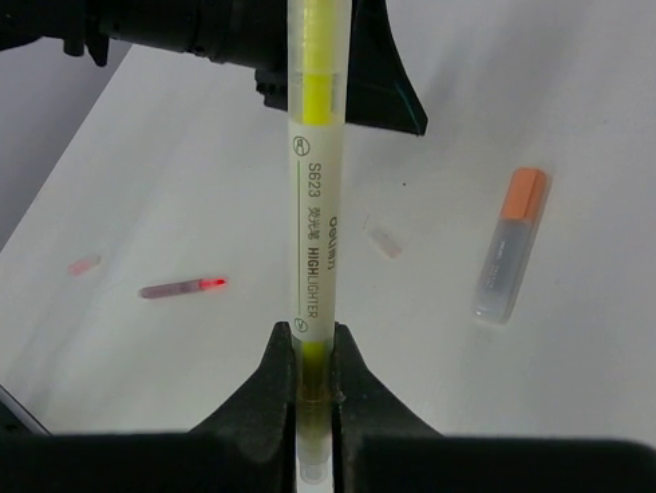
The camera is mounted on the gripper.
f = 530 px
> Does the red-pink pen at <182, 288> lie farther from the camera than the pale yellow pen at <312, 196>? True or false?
True.
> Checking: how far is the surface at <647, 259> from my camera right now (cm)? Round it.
Looks like 33 centimeters.
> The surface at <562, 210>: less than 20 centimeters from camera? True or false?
False.
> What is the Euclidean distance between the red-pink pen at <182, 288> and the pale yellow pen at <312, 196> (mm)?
~442 millimeters
